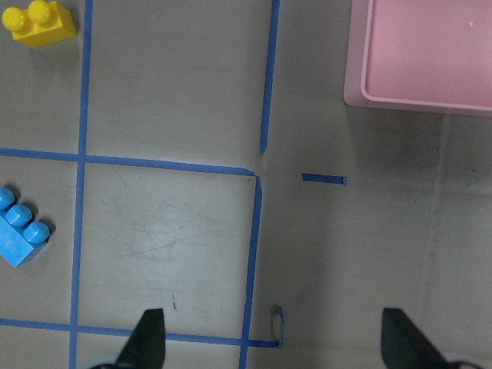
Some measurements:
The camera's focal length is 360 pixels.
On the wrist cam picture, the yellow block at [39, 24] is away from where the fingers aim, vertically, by 216 millimeters up.
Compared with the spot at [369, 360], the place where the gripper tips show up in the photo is higher.
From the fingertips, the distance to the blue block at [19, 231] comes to 431 millimeters.
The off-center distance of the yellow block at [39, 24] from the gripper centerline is 258 millimeters left.
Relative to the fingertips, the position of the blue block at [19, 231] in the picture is higher.
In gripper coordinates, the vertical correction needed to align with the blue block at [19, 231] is 35 millimeters down.
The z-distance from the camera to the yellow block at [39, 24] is 414 millimeters.
